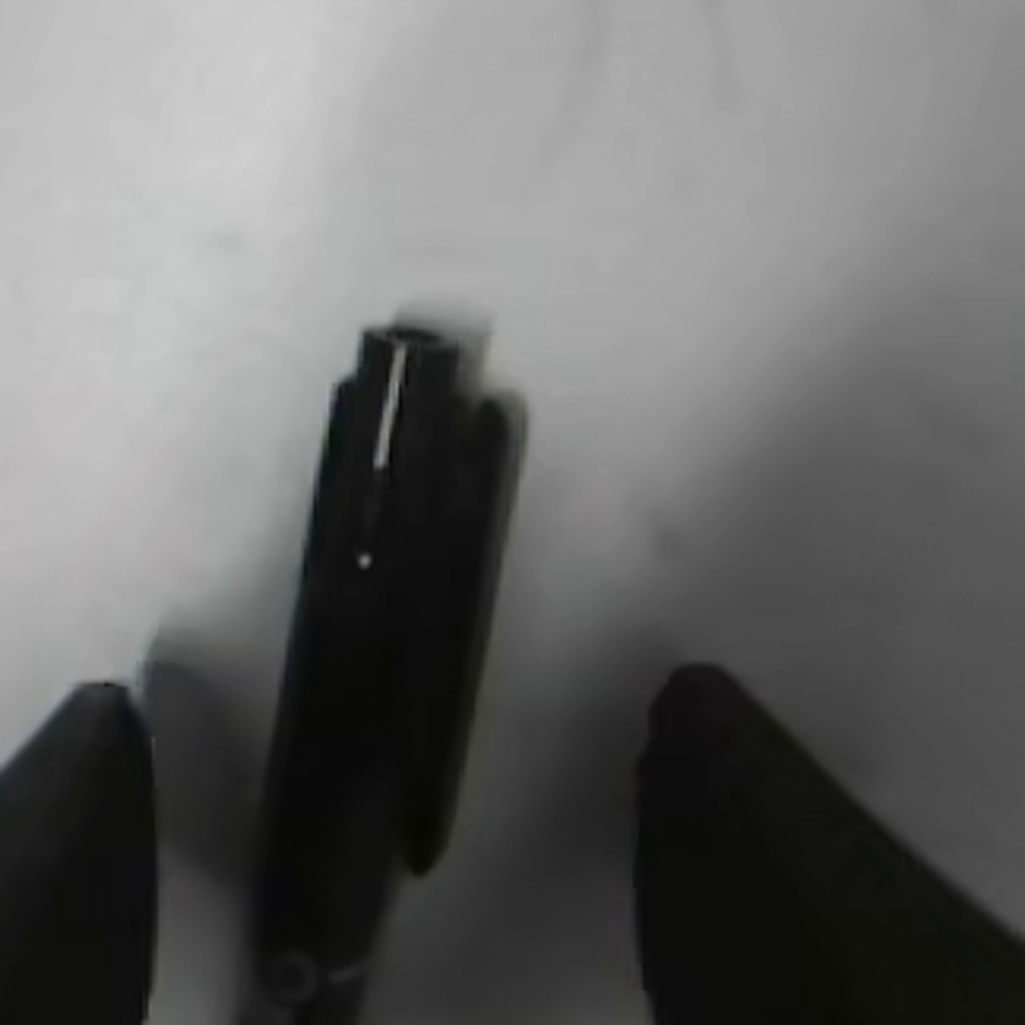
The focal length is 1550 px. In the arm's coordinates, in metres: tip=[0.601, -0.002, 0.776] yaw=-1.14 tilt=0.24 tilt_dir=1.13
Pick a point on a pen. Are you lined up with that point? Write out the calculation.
Pen: at (403, 571)
Where the gripper would land: (399, 804)
Gap right in the picture ≈ 0.002 m
Gap up in the picture ≈ 0.022 m
Picture right, in the arm's axes = (cos(yaw), sin(yaw)) = (cos(-1.14), sin(-1.14)) = (0.418, -0.909)
Picture up, in the arm's axes = (-sin(yaw), cos(yaw)) = (0.909, 0.418)
Move = gap right · picture right + gap up · picture up = 0.002 · (0.418, -0.909) + 0.022 · (0.909, 0.418) = (0.021, 0.007) m
Goal = tip + move = (0.601, -0.002) + (0.021, 0.007) = (0.622, 0.005) m
Length of the move = √(0.021² + 0.007²) = 0.022 m
Lined up (within 0.02 m)? 0.022 ≥ 0.02, so no
